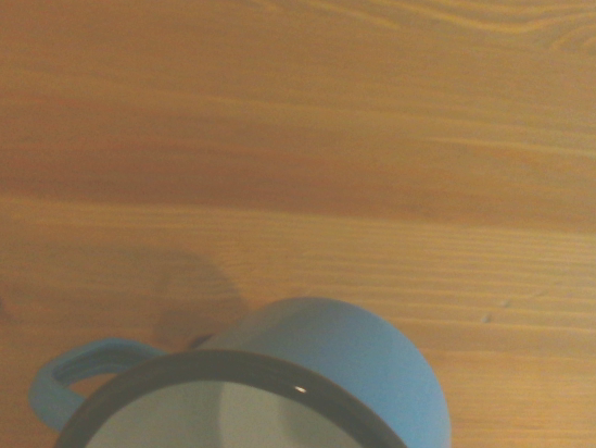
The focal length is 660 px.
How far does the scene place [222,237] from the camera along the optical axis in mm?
249

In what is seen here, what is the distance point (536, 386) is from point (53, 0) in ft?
0.791

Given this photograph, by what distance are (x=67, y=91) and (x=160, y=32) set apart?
4.2 cm

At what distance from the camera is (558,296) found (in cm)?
27.8

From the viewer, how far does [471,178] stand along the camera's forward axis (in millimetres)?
276

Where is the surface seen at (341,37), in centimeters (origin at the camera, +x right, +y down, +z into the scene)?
(1.8, -7.6, 27.1)

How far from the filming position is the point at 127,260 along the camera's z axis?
24.0 centimetres

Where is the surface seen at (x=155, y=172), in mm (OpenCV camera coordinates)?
(-53, -19, 246)

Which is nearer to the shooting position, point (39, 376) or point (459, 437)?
point (39, 376)

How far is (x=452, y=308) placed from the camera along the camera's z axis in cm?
26.7

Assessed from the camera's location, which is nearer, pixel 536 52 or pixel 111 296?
pixel 111 296

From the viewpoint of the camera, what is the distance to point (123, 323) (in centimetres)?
23.7

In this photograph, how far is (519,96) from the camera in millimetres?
286

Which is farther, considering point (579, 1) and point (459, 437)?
point (579, 1)

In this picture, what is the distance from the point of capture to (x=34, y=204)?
235mm

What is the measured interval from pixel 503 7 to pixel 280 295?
15.9cm

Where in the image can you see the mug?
(359, 376)

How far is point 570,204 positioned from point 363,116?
0.322ft
